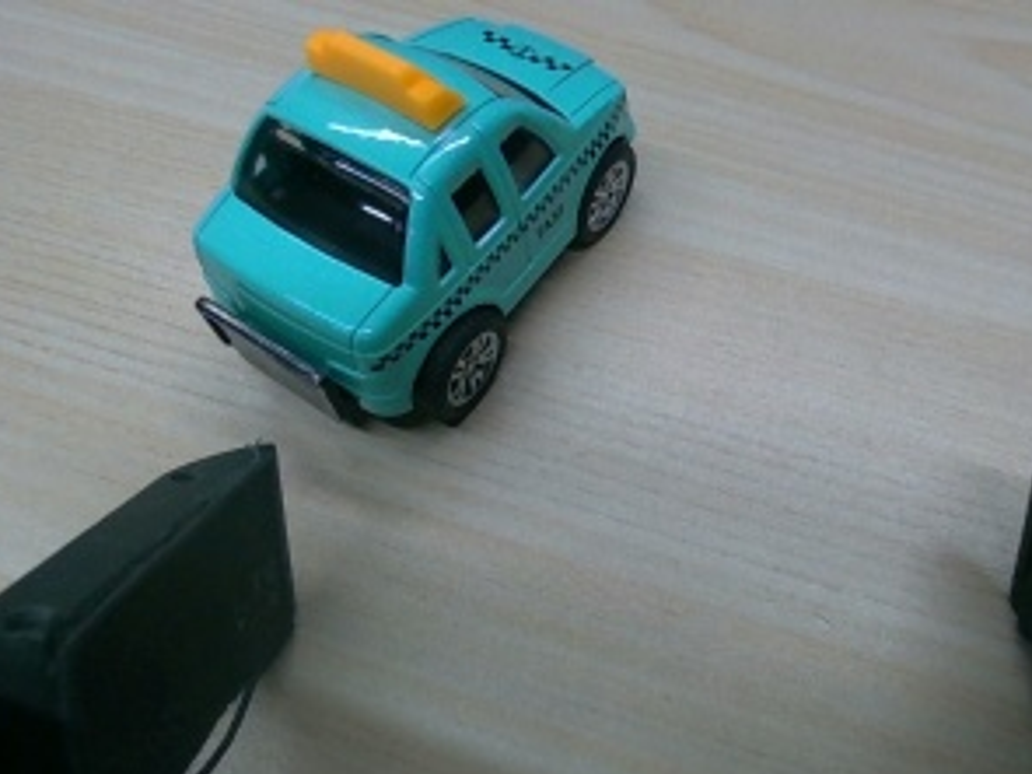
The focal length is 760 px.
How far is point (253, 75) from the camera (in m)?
0.145
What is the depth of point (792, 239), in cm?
12.5
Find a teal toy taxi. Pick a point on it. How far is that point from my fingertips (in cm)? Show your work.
Where the fingertips would meet: pixel (643, 464), depth: about 11.2 cm
Teal toy taxi: pixel (439, 162), depth: about 8.8 cm
Ahead = object depth - fingertip depth = 8.8 - 11.2 = -2.4 cm
Right of the fingertips: about -2.6 cm
Down from the fingertips: about -3.6 cm
Straight-line distance = sqrt(ahead^2 + right^2 + down^2) = sqrt((-2.4)^2 + (-2.6)^2 + (-3.6)^2) = 5.0 cm
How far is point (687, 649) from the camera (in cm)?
9.5
